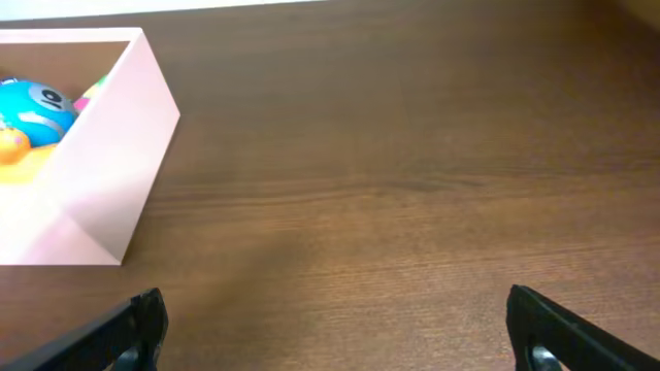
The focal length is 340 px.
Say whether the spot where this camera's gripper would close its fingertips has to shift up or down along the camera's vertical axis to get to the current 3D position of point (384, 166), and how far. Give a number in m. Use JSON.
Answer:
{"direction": "up", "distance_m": 0.053}

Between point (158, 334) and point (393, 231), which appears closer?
point (158, 334)

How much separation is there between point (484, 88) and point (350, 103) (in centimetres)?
17.1

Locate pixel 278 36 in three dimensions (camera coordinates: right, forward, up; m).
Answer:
(-0.072, 0.502, 0.223)

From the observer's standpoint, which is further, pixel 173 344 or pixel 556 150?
pixel 556 150

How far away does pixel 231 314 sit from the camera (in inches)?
9.71

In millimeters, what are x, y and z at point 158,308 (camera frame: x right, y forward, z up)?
(-48, 94, -35)

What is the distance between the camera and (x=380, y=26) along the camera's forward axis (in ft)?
1.696

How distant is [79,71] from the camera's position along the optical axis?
0.337 m

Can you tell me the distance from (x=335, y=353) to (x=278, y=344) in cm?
4.0

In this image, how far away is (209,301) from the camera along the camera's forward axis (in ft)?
0.830

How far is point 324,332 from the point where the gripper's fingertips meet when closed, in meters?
0.160

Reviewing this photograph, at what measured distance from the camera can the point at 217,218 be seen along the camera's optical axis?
299 millimetres

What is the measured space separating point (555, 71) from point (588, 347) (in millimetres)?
485

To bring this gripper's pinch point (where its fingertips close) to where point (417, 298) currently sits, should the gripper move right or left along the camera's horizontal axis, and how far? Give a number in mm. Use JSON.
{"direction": "right", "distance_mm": 68}

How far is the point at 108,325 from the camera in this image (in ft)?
0.243

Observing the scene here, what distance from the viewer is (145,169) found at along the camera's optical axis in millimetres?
311

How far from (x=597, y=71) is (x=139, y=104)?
0.548 m

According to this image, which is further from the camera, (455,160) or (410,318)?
(455,160)

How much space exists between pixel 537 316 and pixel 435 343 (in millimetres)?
177

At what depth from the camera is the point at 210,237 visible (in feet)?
0.942

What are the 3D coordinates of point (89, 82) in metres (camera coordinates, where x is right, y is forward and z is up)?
(-0.250, 0.349, 0.107)

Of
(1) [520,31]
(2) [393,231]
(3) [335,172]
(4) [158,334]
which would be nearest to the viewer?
(4) [158,334]

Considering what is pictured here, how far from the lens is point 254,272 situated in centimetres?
26.7

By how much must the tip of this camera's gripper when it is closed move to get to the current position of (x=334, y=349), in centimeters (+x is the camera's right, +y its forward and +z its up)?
(0.5, 13.7, -8.0)

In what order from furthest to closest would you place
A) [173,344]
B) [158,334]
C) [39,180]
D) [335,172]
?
[335,172] > [173,344] > [39,180] > [158,334]

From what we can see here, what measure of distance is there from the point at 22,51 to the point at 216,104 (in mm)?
181
